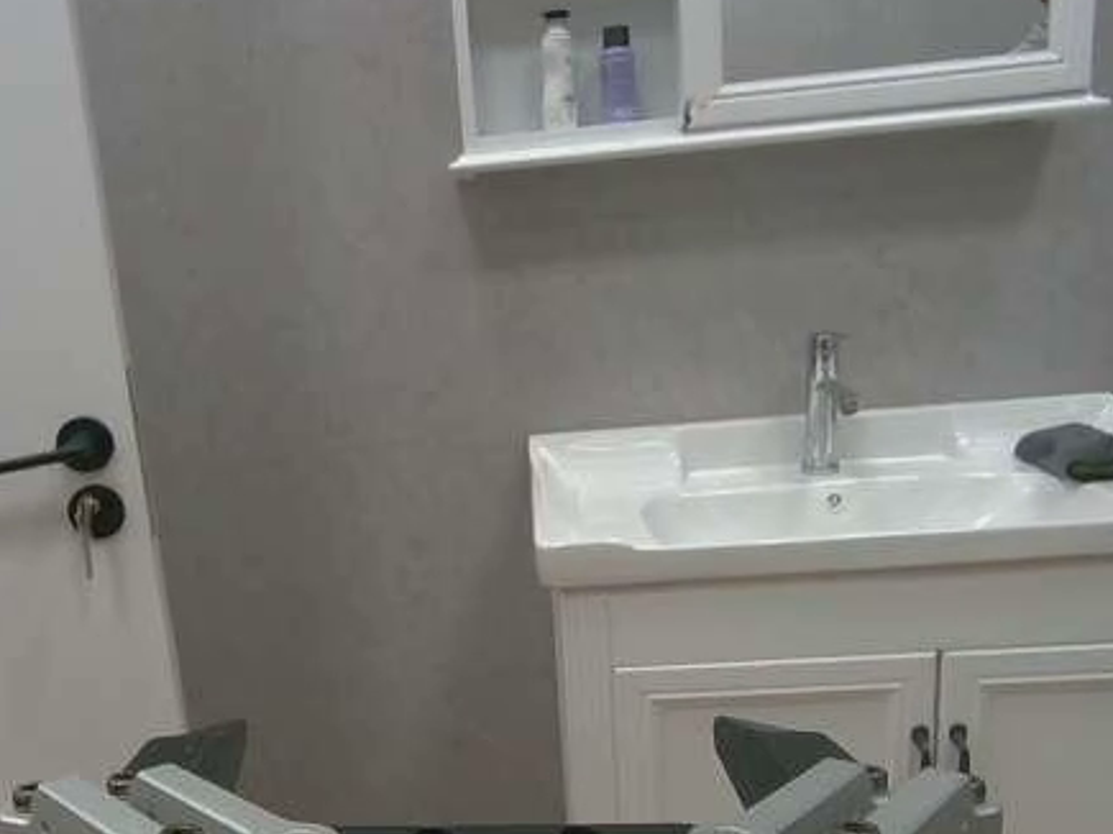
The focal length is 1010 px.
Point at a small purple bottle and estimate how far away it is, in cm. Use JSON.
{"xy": [617, 60], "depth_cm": 121.6}
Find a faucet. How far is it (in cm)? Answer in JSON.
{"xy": [832, 402], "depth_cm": 127.3}
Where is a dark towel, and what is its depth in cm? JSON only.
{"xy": [1078, 454], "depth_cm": 115.5}
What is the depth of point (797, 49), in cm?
118.4
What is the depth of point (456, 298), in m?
1.357
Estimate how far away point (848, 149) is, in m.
1.265
